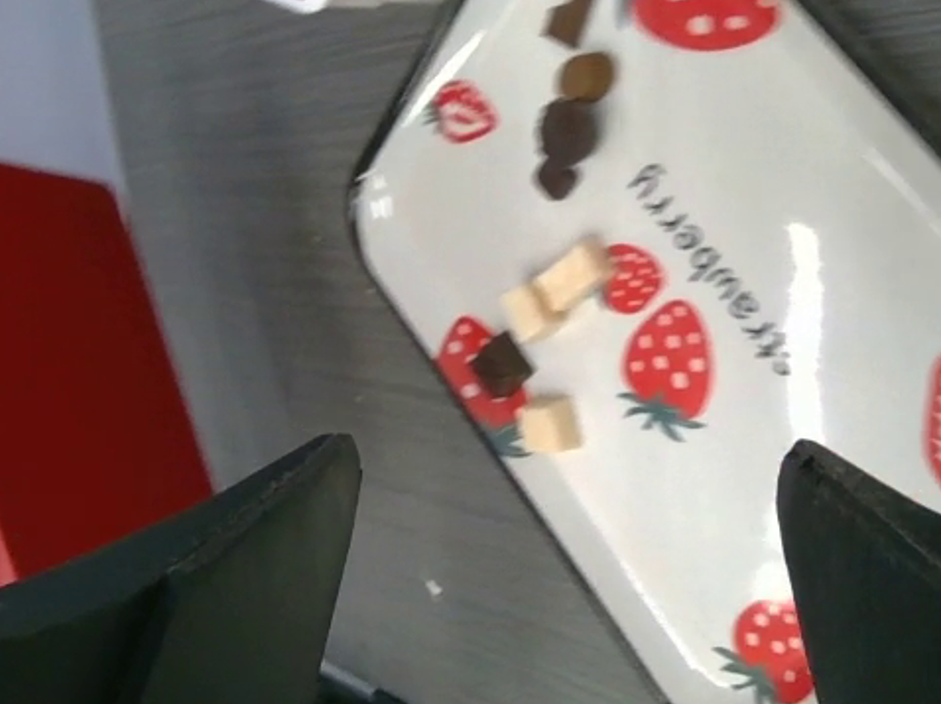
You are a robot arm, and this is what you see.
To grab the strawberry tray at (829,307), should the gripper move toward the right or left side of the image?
Right
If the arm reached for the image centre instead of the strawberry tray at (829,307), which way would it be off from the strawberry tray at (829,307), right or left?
Left
